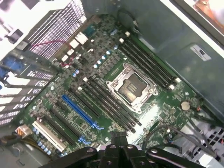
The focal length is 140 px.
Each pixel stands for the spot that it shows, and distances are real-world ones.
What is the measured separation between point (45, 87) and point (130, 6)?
0.24 m

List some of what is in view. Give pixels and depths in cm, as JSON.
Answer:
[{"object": "empty CPU socket", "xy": [131, 87], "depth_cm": 30.5}]

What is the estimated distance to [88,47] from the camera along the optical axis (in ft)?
1.01

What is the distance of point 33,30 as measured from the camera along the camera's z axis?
165 millimetres

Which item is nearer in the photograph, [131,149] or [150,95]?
[131,149]

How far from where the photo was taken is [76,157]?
0.279 ft

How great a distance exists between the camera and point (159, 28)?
0.23m

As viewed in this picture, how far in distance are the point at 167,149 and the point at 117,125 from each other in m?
0.12

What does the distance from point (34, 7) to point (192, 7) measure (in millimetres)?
187

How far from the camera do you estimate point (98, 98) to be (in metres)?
0.30

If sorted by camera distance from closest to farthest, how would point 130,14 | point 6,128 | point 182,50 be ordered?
1. point 182,50
2. point 130,14
3. point 6,128

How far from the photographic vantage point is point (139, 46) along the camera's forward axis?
0.31 metres

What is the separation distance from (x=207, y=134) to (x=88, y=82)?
30.3 centimetres

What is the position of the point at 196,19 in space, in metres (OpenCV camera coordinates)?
(0.101, -0.079, 0.162)

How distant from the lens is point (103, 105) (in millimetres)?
305

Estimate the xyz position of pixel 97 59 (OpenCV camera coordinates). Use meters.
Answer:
(-0.032, -0.059, 0.309)

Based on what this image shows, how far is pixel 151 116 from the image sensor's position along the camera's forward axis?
11.97 inches
